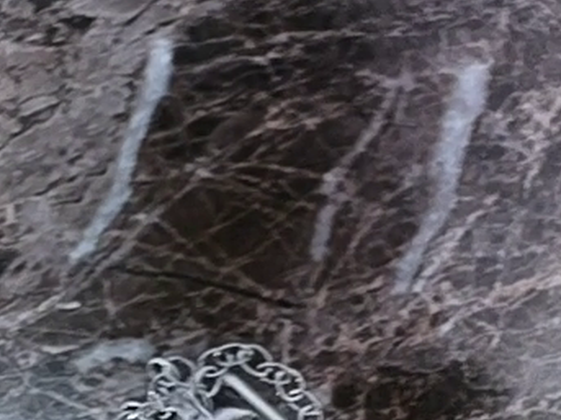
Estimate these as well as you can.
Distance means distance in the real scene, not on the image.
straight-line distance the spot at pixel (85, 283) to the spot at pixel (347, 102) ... 5 centimetres
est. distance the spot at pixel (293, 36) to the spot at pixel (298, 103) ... 1 centimetre
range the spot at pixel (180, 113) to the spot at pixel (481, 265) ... 6 centimetres
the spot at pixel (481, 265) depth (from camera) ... 9 centimetres
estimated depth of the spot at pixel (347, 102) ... 9 centimetres
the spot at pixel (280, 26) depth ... 9 centimetres
